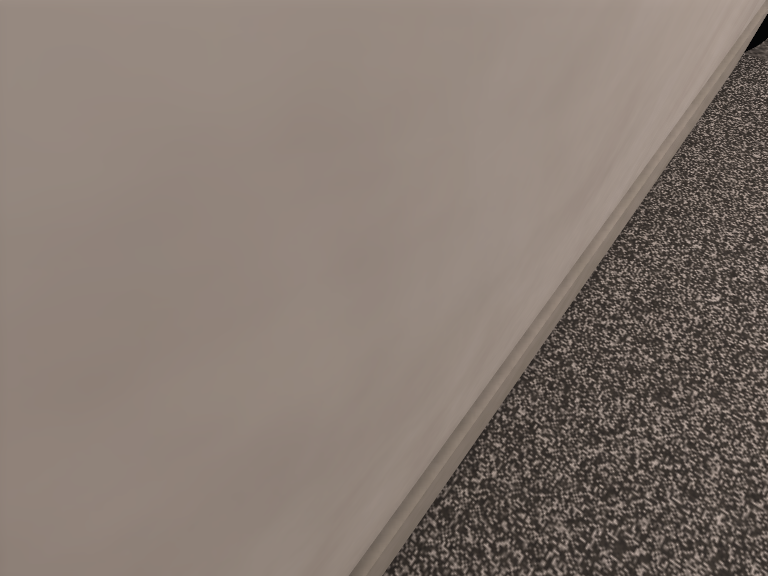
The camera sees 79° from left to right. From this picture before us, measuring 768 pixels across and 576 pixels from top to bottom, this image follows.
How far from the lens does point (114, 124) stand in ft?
0.443

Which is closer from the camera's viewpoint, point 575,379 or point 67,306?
point 67,306

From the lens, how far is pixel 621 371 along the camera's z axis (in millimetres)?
1736

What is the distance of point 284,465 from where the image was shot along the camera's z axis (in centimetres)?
38.2

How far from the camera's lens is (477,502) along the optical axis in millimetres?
1525

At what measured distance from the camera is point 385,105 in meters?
0.235

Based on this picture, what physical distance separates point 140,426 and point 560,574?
5.148 ft

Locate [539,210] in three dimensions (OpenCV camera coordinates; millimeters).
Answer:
(216, -107, 650)

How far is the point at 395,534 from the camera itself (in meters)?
1.095

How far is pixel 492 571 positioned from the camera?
1419 mm

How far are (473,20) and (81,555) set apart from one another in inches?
13.47

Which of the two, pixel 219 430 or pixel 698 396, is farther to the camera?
pixel 698 396

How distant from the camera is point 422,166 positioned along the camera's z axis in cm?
30.2

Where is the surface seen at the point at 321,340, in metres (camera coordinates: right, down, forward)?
(-0.042, 0.035, 0.316)

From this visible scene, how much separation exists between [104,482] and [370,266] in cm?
18.8

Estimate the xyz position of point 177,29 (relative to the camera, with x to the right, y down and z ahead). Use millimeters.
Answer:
(-60, -75, 135)

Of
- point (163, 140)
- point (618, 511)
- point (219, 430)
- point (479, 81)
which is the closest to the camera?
point (163, 140)

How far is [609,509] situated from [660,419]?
37.6cm

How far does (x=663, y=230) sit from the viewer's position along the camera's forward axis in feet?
6.810

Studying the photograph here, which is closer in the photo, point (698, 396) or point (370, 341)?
point (370, 341)

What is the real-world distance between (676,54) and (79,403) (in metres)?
1.106

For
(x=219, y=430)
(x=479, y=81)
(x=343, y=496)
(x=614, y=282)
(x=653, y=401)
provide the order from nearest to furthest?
(x=219, y=430) < (x=479, y=81) < (x=343, y=496) < (x=653, y=401) < (x=614, y=282)

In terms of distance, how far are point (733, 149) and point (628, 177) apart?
55.30 inches
